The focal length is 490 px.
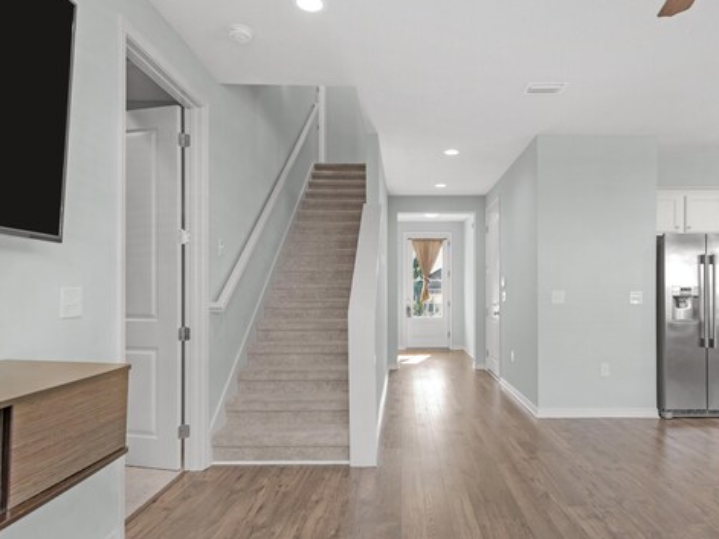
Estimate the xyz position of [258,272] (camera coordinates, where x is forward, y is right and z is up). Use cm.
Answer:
(416, -82, -3)

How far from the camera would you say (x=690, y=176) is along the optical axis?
4783 millimetres

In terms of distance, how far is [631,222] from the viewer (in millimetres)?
4256

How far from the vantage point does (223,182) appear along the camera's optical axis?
352 centimetres

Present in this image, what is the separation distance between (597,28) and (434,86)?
1136 mm

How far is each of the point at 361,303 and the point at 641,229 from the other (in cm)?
283

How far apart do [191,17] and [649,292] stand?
4.12 metres

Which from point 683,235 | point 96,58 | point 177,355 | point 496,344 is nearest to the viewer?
point 96,58

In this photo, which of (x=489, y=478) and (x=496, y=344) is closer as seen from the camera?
(x=489, y=478)

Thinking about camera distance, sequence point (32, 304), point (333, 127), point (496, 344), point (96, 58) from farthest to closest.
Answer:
point (333, 127), point (496, 344), point (96, 58), point (32, 304)

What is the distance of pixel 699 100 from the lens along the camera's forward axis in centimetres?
345

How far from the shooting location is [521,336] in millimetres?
4898

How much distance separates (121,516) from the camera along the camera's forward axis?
2.27m

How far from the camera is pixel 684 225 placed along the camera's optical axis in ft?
14.9

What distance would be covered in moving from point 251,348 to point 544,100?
292 centimetres

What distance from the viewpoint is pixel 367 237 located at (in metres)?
3.78

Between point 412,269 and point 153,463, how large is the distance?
7.18 meters

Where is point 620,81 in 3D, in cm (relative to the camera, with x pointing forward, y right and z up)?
(320, 178, 128)

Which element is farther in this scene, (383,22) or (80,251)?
(383,22)

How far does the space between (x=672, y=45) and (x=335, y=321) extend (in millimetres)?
2945

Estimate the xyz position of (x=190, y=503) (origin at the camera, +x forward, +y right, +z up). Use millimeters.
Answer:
(2662, -896, -1253)

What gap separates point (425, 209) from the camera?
23.5 ft

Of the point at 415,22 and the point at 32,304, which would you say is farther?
the point at 415,22
